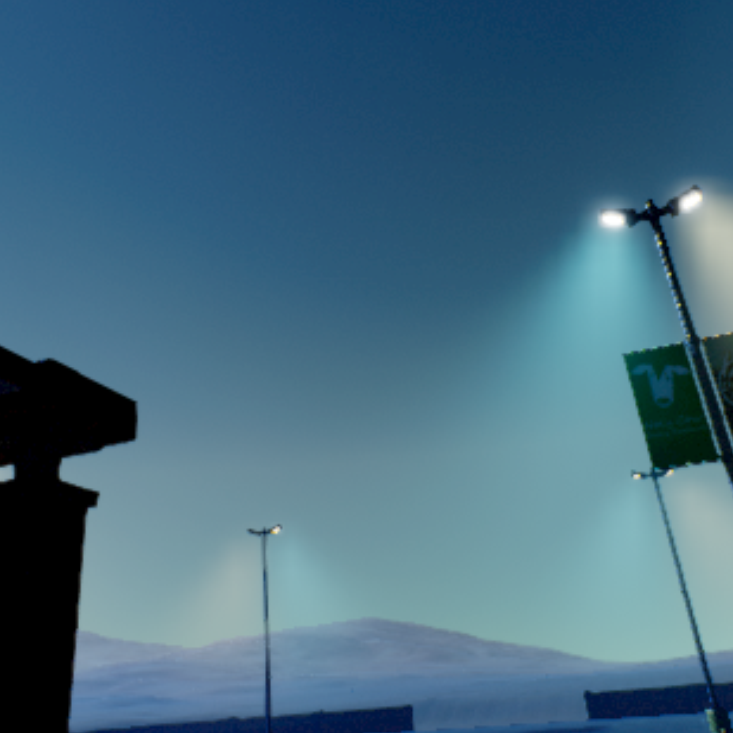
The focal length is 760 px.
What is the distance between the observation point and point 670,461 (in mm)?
12684

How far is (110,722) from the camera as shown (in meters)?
64.0

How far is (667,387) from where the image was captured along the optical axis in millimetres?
13062

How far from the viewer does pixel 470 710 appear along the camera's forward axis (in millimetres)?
60513

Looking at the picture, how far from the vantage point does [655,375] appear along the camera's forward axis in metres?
13.2

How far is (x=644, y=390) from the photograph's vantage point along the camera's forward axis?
13.2m
